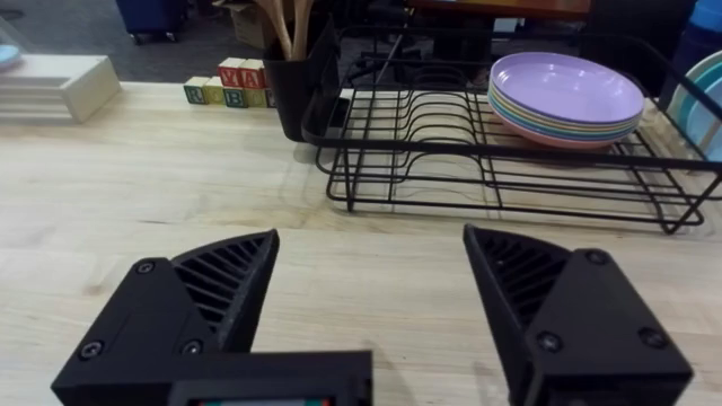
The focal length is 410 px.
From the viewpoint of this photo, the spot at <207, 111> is 59 cm away.
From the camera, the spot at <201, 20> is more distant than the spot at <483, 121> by 316 cm.
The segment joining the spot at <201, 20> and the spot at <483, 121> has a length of 387 cm.
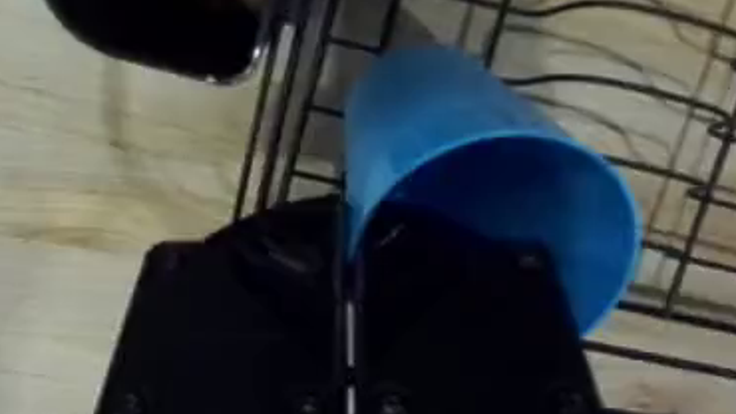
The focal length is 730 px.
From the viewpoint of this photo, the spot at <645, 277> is 34 cm away.
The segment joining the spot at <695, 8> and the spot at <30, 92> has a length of 28 cm.
